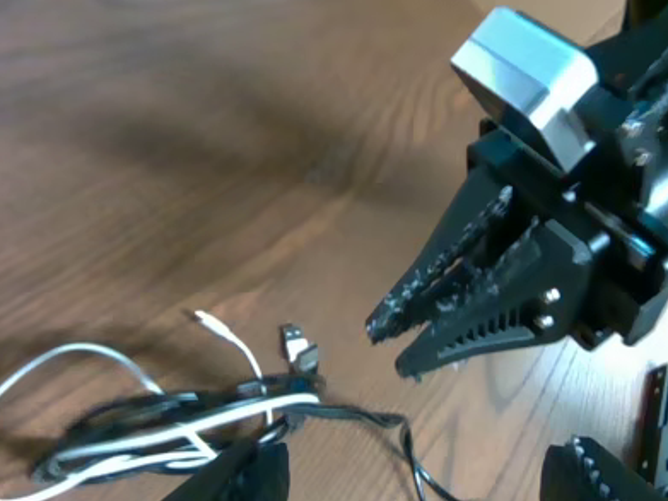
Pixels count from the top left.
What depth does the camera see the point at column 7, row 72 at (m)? Estimated at 0.413 m.
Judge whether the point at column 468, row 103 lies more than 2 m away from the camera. No.
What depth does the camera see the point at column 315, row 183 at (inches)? The depth is 19.7 in.
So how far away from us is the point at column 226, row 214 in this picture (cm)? The camera is 44.0 cm from the point at column 226, row 214.
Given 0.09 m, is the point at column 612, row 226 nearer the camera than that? No.
